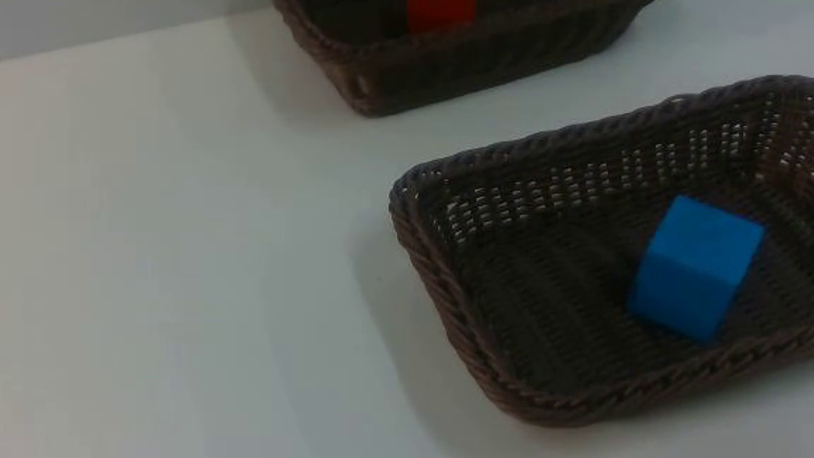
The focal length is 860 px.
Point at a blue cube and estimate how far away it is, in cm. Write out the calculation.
Pixel: (698, 255)
Endpoints: (665, 326), (720, 211)
Size in the image = sqrt((720 - 665)^2 + (326 - 211)^2) = 127 px
True size ≈ 6.8 cm
Distance from the camera = focal length * true size / size in the image = 860 * 6.8 / 127 = 46.0 cm
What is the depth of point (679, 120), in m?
0.54
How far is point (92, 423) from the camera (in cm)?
47.8
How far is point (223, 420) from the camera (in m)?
0.48
